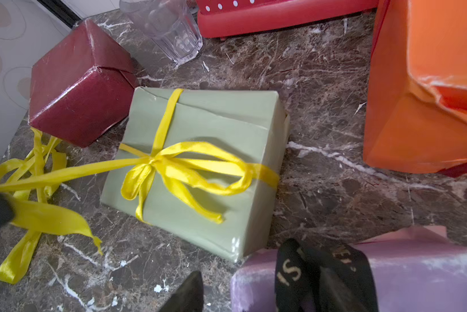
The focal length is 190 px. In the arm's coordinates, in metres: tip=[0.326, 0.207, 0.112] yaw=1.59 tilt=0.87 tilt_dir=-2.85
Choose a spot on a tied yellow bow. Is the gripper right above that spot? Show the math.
Tied yellow bow: at (177, 169)
Where the gripper would land: (271, 275)
Offset right in the image ≈ -0.074 m
Offset up in the image ≈ 0.066 m
Image right, in the arm's axes = (cos(yaw), sin(yaw)) = (cos(1.59), sin(1.59)) = (-0.019, 1.000)
Image up, in the arm's axes = (-sin(yaw), cos(yaw)) = (-1.000, -0.019)
Move = offset right * image right + offset up * image up = -0.074 * (-0.019, 1.000) + 0.066 * (-1.000, -0.019) = (-0.065, -0.075) m
Goal = tip + move = (0.326, 0.207) + (-0.065, -0.075) = (0.261, 0.132) m
Length of the move = sqrt((-0.065)^2 + (-0.075)^2) = 0.099 m
Lined up (within 0.02 m)? 0.099 >= 0.02, so no
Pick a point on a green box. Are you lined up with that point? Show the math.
Green box: at (240, 120)
Where the gripper would land: (271, 275)
Offset right in the image ≈ -0.030 m
Offset up in the image ≈ 0.111 m
Image right, in the arm's axes = (cos(yaw), sin(yaw)) = (cos(1.59), sin(1.59)) = (-0.019, 1.000)
Image up, in the arm's axes = (-sin(yaw), cos(yaw)) = (-1.000, -0.019)
Move = offset right * image right + offset up * image up = -0.030 * (-0.019, 1.000) + 0.111 * (-1.000, -0.019) = (-0.110, -0.032) m
Goal = tip + move = (0.326, 0.207) + (-0.110, -0.032) = (0.216, 0.175) m
Length of the move = sqrt((-0.110)^2 + (-0.032)^2) = 0.115 m
Lined up (within 0.02 m)? 0.115 >= 0.02, so no
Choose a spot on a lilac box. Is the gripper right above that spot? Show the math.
Lilac box: at (437, 303)
Where the gripper would land: (271, 275)
Offset right in the image ≈ 0.079 m
Offset up in the image ≈ -0.009 m
Image right, in the arm's axes = (cos(yaw), sin(yaw)) = (cos(1.59), sin(1.59)) = (-0.019, 1.000)
Image up, in the arm's axes = (-sin(yaw), cos(yaw)) = (-1.000, -0.019)
Move = offset right * image right + offset up * image up = 0.079 * (-0.019, 1.000) + (-0.009) * (-1.000, -0.019) = (0.007, 0.079) m
Goal = tip + move = (0.326, 0.207) + (0.007, 0.079) = (0.333, 0.286) m
Length of the move = sqrt(0.007^2 + 0.079^2) = 0.079 m
Lined up (within 0.02 m)? 0.079 >= 0.02, so no
